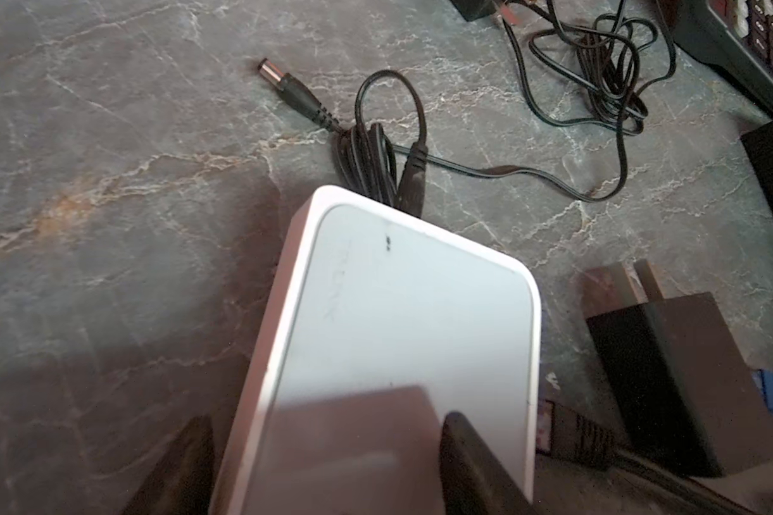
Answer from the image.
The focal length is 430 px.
What move in the gripper's own frame would carry the fingertips to the white switch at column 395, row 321? Spell it out. Answer: Two centimetres to the right, two centimetres up and one centimetre forward.
